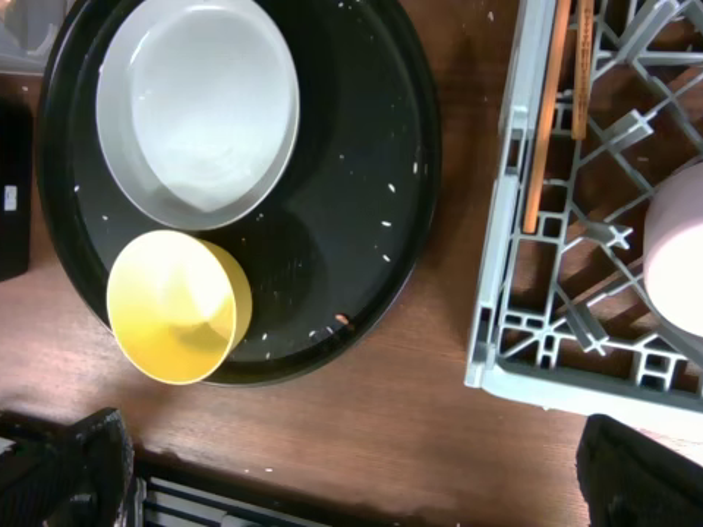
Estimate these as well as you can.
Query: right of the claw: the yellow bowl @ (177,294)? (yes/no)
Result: No.
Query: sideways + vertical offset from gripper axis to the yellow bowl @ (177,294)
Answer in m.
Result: Left 0.154 m, down 0.127 m.
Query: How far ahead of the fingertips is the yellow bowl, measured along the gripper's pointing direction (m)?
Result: 0.293 m.
